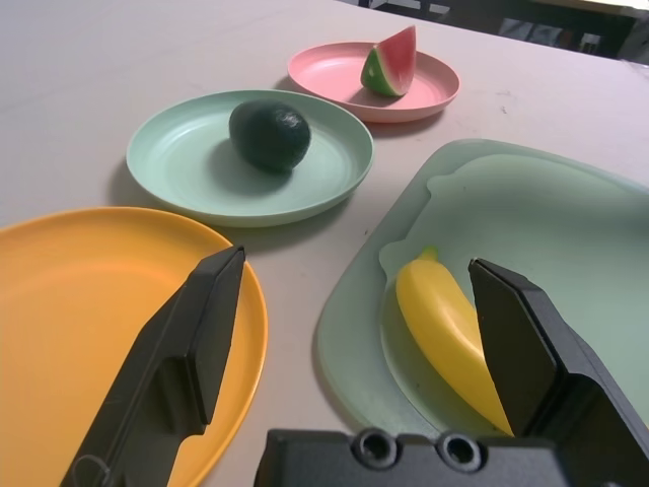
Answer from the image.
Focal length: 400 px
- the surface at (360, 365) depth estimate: 21 centimeters
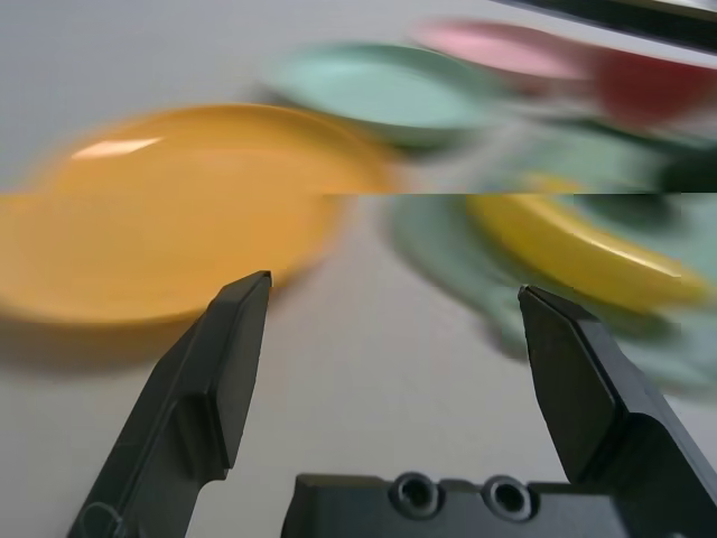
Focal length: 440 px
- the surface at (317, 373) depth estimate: 18 centimeters
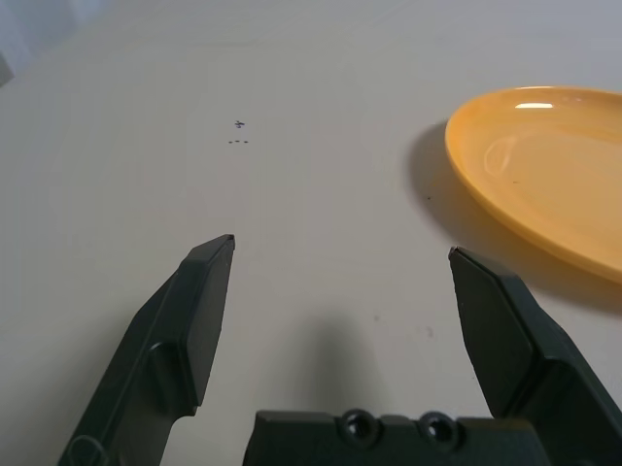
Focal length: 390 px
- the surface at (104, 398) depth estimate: 7 centimeters
